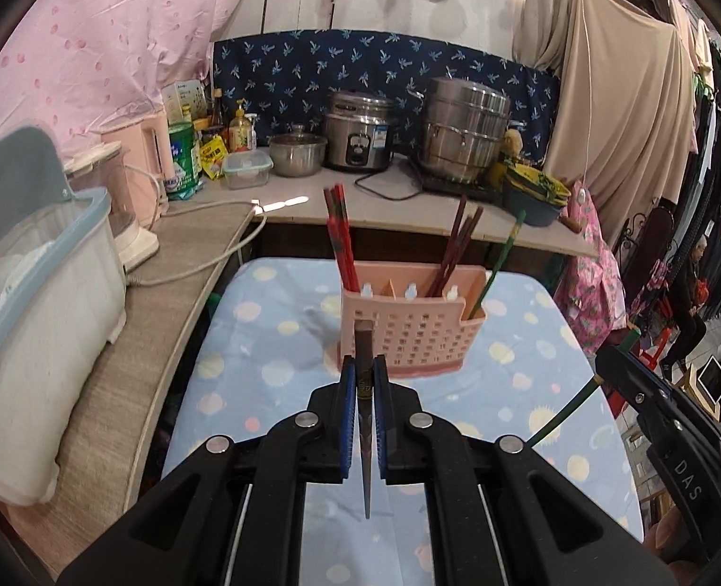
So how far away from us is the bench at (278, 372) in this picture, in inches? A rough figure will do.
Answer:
about 15 inches
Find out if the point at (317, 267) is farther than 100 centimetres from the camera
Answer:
no
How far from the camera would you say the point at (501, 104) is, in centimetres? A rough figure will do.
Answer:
about 65 centimetres
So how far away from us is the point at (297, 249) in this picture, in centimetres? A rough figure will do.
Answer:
about 85 centimetres
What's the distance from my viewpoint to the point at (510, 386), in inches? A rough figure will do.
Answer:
about 15 inches
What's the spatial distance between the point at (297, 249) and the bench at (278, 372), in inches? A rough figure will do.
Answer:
about 21 inches
